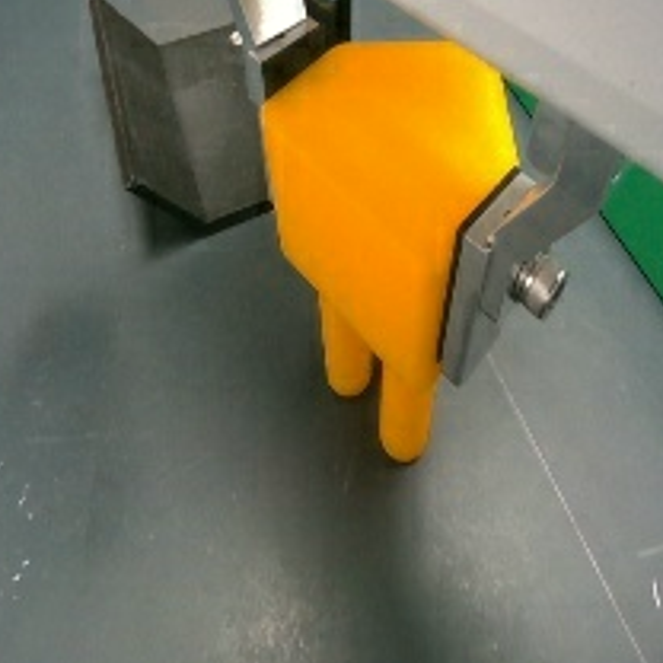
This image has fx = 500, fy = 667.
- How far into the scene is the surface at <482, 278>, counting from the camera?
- 11.6 centimeters
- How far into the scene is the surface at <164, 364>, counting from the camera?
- 22.1 centimeters
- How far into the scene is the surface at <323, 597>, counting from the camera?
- 17.7 centimeters
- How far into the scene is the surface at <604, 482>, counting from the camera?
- 19.2 centimeters
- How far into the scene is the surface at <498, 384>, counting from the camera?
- 21.2 centimeters
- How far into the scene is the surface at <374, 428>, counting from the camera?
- 20.5 centimeters
